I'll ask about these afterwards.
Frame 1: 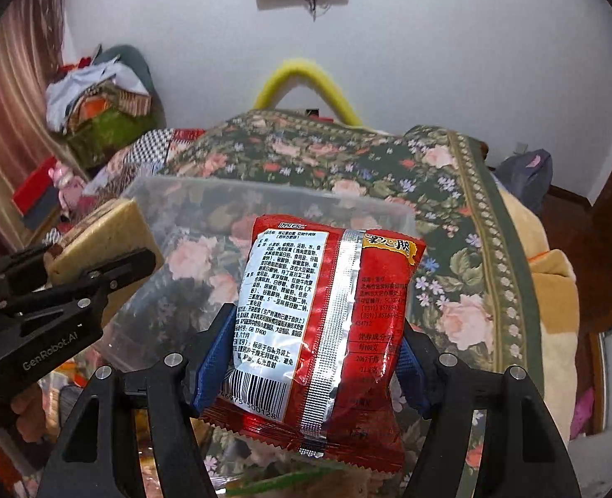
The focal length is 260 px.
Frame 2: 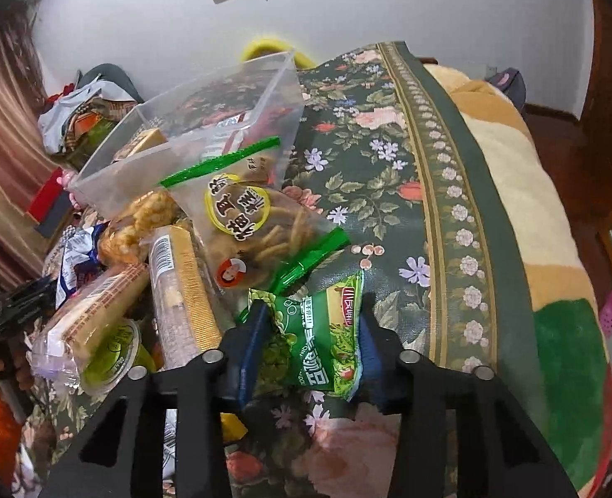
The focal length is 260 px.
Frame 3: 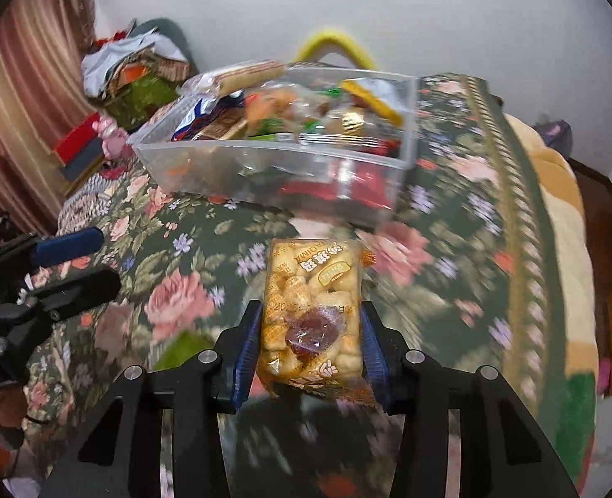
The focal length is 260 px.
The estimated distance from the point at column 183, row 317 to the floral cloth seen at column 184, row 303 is 1 cm.
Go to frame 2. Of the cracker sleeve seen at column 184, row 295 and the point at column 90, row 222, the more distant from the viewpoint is the point at column 90, row 222.
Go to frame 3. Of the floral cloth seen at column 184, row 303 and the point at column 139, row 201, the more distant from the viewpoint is the point at column 139, row 201.
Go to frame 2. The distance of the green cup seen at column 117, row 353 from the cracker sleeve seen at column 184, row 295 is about 6 cm.
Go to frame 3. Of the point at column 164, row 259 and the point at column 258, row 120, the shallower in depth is the point at column 258, row 120.
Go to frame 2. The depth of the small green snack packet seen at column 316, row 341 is 10 cm.
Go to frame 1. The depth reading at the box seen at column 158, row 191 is 21 cm.
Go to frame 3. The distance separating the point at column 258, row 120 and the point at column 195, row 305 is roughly 15 cm.
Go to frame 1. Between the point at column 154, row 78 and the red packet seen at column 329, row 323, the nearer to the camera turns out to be the red packet seen at column 329, row 323.
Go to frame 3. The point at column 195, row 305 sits 17 cm from the camera.
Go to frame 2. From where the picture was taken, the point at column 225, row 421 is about 9 cm away.
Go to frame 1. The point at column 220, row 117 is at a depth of 129 cm.
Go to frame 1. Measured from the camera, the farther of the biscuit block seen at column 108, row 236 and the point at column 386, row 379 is the biscuit block seen at column 108, row 236.
